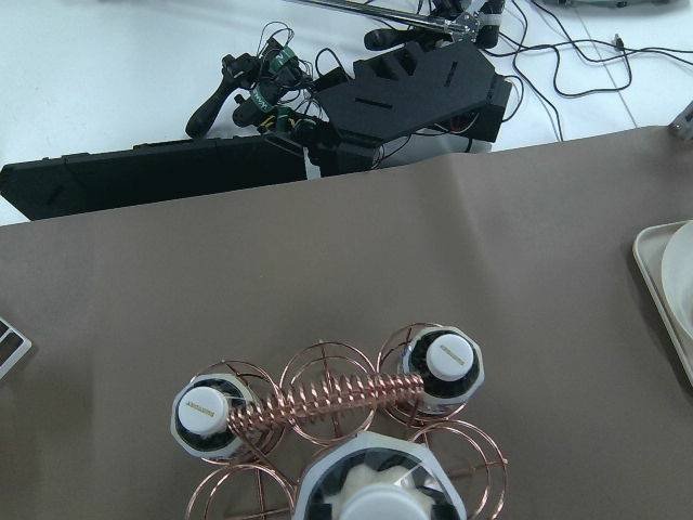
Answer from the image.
Relative to the camera, the spot at pixel (413, 176) sits at a depth of 65.4 cm.
Of the spot at pixel (266, 317) and the spot at pixel (311, 171), the camera is closer to the spot at pixel (266, 317).
Weighing the spot at pixel (614, 489) against the spot at pixel (216, 212) for camera distance, the nearer is the spot at pixel (614, 489).
The actual distance between the spot at pixel (413, 176) and the spot at pixel (266, 317) is close to 26.1 cm.
The spot at pixel (216, 212) and the spot at pixel (488, 385) sit about 38.5 cm from each other.
From where the picture was taken, the spot at pixel (298, 297) is about 59.0 cm away.
Measured from the camera, the spot at pixel (488, 385) is 54.8 cm away.
